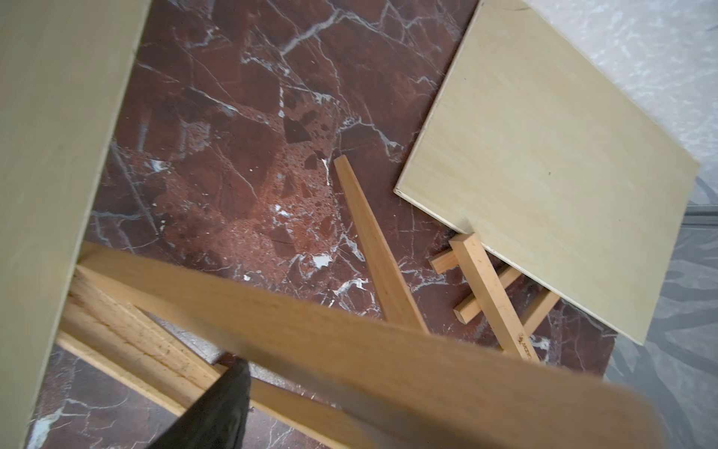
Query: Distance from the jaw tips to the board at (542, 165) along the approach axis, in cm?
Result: 27.4
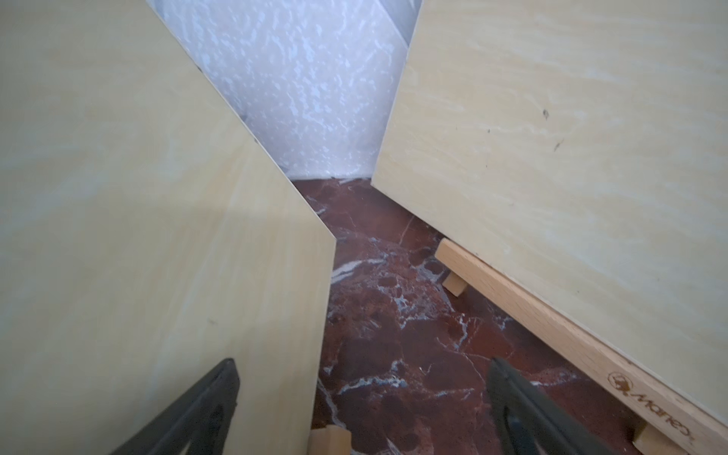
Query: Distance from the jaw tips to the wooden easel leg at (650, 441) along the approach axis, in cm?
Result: 2.6
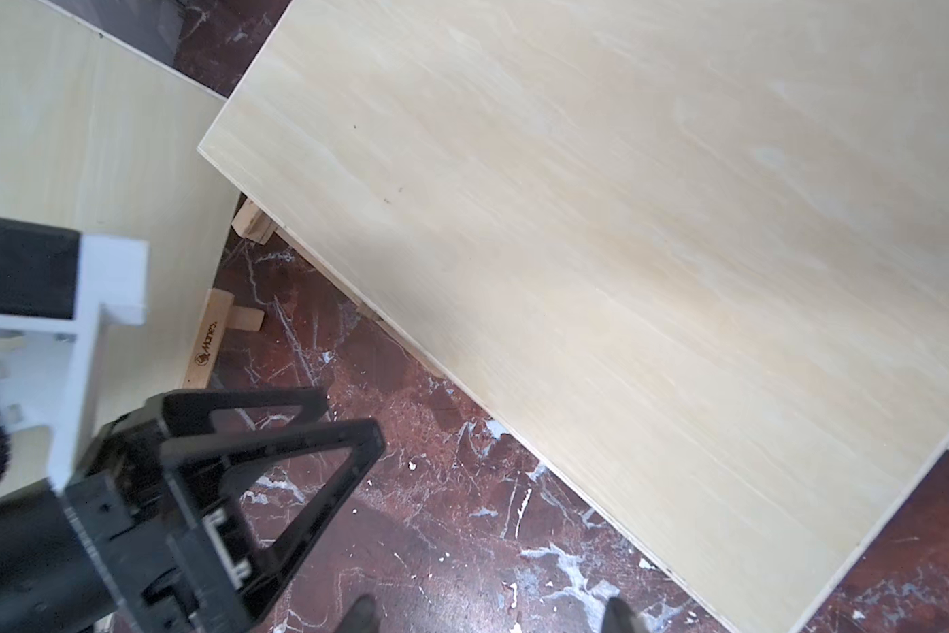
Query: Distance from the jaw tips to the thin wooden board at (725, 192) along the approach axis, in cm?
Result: 18.0
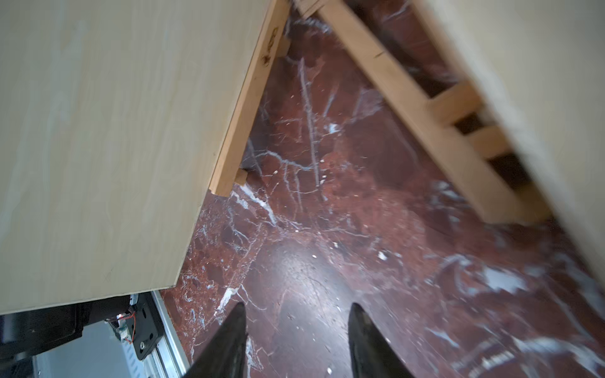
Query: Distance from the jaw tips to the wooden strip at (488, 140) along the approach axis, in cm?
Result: 7.2
